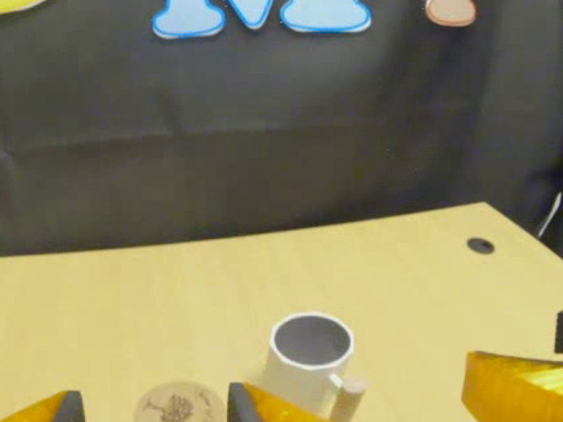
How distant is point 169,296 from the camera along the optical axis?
56.4 cm

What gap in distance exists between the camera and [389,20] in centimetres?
71.7

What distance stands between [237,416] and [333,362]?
246mm

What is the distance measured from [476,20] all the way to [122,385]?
97.7 cm

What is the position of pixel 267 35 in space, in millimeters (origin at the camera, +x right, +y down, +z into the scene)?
(-6, -341, 674)

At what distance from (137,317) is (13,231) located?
0.400 metres

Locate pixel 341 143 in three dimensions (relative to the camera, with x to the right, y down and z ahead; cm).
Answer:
(12.2, -14.3, 80.4)

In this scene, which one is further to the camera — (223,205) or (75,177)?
(223,205)

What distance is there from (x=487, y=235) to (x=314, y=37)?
0.531m

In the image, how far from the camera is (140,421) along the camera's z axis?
36.3cm

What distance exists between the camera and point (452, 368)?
46.5 cm

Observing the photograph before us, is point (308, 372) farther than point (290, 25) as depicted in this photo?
No

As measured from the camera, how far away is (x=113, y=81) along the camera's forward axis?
63.9 cm

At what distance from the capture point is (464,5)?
28.79 inches

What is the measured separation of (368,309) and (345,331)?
18.2 cm

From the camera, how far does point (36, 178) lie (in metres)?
0.674

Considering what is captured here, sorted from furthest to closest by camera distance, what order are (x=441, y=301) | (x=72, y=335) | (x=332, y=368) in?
(x=441, y=301), (x=72, y=335), (x=332, y=368)

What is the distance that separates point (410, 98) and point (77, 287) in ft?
2.376

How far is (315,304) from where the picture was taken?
0.571 m

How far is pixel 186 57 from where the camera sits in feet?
2.153

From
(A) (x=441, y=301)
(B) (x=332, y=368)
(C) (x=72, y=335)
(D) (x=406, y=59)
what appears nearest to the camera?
(B) (x=332, y=368)

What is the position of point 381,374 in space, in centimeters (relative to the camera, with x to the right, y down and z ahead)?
(13.0, 21.1, 45.2)

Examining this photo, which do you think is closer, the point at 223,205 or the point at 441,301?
the point at 441,301
